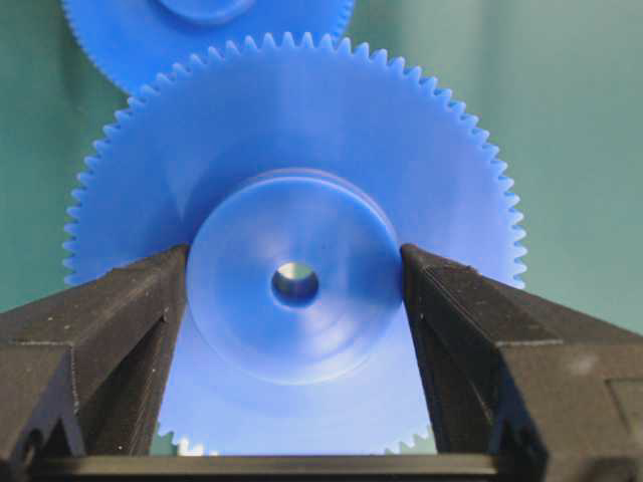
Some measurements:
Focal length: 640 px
Question: When you look at this picture and think about how far things are from the camera, which would you say is nearer, the spot at (554,178) or the spot at (146,374)?
Answer: the spot at (146,374)

Question: When you look at this picture and think about how far things are from the camera, which would you say is nearer, the spot at (565,127) or the spot at (250,234)?
Answer: the spot at (250,234)

Question: When you look at this picture and think about how far things are from the camera, which would you say is nearer, the spot at (140,309) or the spot at (581,257)?
Answer: the spot at (140,309)

Question: Quick one: depth of the spot at (114,289)?
Answer: around 12.6 cm

Question: How far off is the spot at (114,289) from the spot at (554,178)?
Answer: around 30.4 cm

